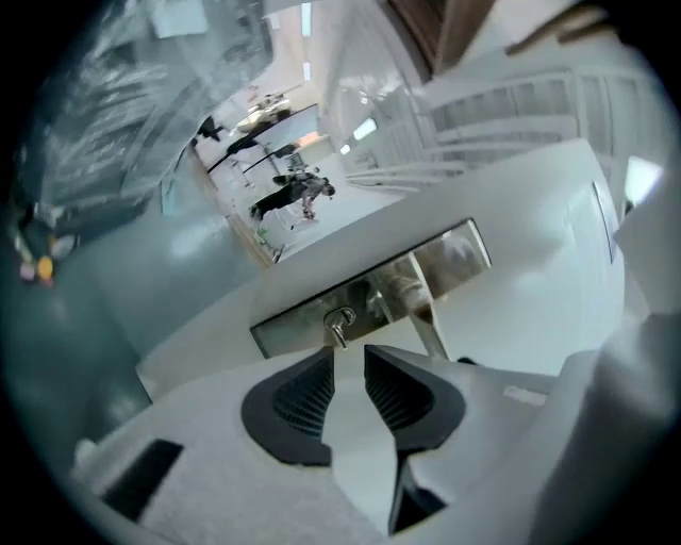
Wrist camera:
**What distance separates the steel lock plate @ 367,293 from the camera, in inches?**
Approx. 7.0 inches

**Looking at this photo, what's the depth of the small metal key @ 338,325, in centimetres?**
Approx. 18.3 centimetres

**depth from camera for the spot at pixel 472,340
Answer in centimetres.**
Approx. 17.2 centimetres

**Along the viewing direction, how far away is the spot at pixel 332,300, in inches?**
Approx. 7.2 inches

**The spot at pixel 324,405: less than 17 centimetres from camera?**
Yep

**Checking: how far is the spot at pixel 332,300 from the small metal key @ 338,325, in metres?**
Approx. 0.030 metres

